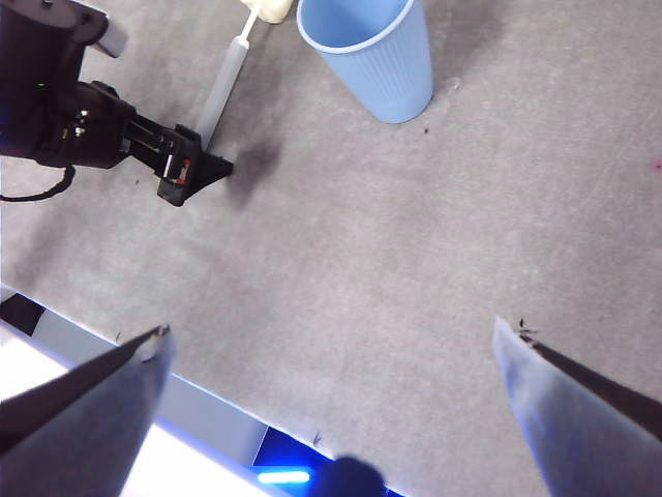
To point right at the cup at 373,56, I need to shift 2.2 centimeters to the right and 7.8 centimeters up.
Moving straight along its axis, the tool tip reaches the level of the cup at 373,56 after 20.0 centimeters.
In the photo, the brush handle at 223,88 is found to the left of the gripper.
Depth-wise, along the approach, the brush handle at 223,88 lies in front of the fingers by 36.9 centimeters.
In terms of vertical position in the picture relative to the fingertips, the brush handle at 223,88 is further up.
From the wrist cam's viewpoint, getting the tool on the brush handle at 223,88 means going up.
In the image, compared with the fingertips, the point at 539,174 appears higher.
